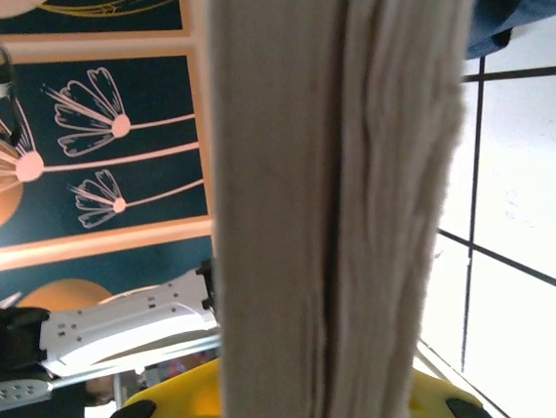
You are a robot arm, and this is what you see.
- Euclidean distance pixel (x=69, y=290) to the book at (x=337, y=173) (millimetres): 822
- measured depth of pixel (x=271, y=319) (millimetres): 54
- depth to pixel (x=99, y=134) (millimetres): 699
